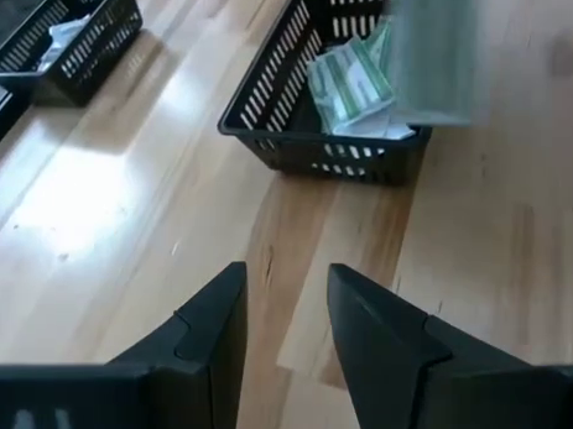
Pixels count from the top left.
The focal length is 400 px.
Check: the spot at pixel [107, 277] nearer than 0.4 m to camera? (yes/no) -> Yes
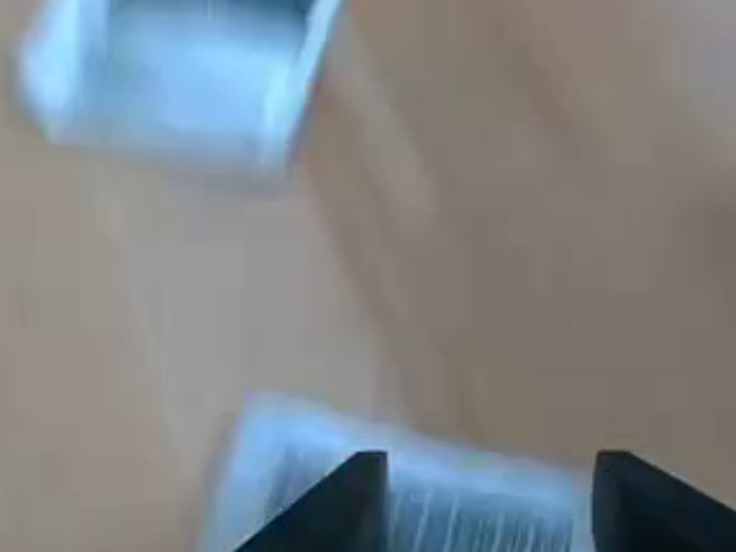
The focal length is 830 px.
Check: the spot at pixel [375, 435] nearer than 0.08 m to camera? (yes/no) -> No
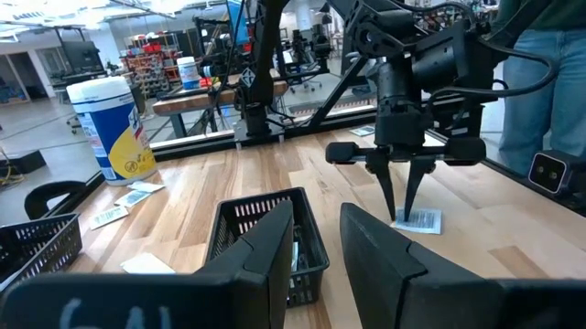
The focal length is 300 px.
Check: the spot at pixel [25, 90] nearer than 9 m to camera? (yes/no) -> Yes
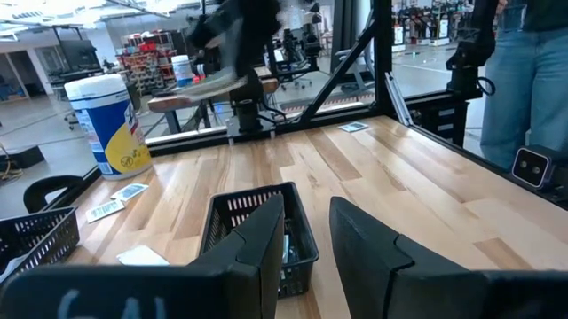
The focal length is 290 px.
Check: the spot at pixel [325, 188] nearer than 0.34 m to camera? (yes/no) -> No
